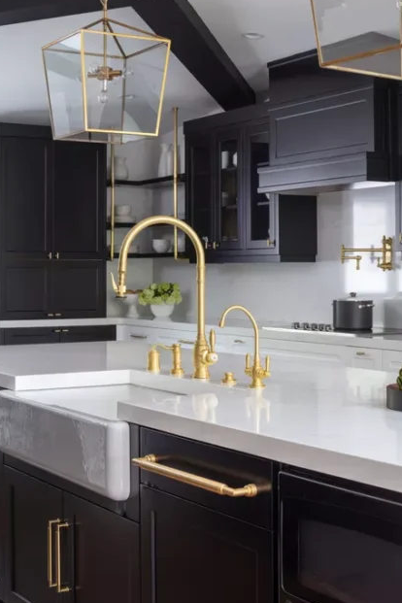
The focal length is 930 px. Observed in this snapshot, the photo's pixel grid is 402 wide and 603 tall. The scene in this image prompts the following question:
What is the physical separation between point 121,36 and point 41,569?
6.28ft

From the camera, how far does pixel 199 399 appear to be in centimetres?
263

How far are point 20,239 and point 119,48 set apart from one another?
4177mm

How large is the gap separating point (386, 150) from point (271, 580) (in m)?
3.71

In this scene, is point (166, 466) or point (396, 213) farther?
point (396, 213)

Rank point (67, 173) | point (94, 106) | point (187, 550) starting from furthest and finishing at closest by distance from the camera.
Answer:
point (67, 173)
point (94, 106)
point (187, 550)

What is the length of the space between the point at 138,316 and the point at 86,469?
5.35 meters

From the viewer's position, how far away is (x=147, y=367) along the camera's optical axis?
3.30 metres

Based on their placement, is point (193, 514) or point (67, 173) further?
point (67, 173)

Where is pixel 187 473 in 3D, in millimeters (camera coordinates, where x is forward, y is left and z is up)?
(2247, 32, -417)

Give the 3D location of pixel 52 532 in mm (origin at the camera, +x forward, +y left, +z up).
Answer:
(2920, 467, -729)

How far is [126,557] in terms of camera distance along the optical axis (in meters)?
2.54

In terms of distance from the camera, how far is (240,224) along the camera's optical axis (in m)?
6.53

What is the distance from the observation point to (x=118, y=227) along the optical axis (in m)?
7.97

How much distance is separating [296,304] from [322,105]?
1610 millimetres

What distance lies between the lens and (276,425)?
6.94ft

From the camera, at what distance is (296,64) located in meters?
5.75

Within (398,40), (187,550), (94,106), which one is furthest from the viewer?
(94,106)

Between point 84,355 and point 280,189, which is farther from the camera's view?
point 280,189

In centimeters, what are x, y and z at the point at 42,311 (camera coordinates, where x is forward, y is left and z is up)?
(755, 129, -8)

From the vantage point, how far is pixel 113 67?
137 inches

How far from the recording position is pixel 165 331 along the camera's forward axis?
23.3ft

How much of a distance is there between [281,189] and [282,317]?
1155 mm
